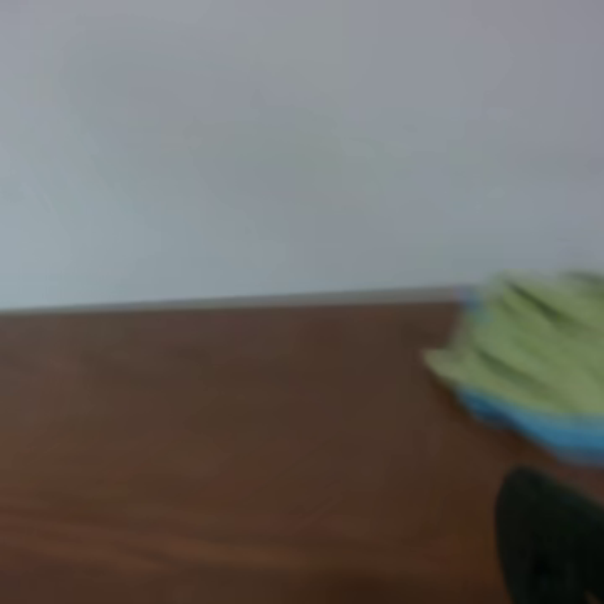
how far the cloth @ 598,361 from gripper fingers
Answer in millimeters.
approx 410 mm
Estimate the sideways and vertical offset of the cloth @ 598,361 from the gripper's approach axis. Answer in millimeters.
271 mm to the right; 137 mm down
